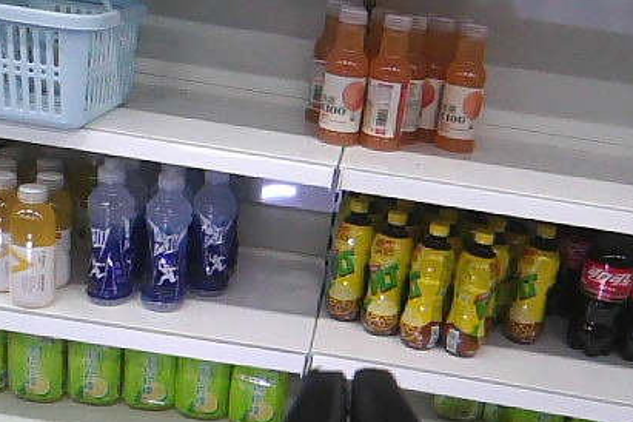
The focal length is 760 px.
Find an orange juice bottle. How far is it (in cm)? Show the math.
Position in the image: (345, 74)
Endpoints: (335, 143), (356, 6)
Apparent size = √((356 - 335)² + (143 - 6)²) = 139 px
True size ≈ 19.9 cm
Depth = focal length × true size / apparent size = 760 × 19.9 / 139 = 108.8 cm
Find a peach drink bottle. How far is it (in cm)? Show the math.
Position in the image: (390, 74)
Endpoints: (379, 150), (398, 15)
Apparent size = √((398 - 379)² + (150 - 15)²) = 136 px
True size ≈ 19.5 cm
Depth = focal length × true size / apparent size = 760 × 19.5 / 136 = 109.0 cm
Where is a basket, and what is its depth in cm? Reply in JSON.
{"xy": [48, 50], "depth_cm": 96.8}
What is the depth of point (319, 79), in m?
1.241
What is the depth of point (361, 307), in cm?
126.1
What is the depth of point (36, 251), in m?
1.125
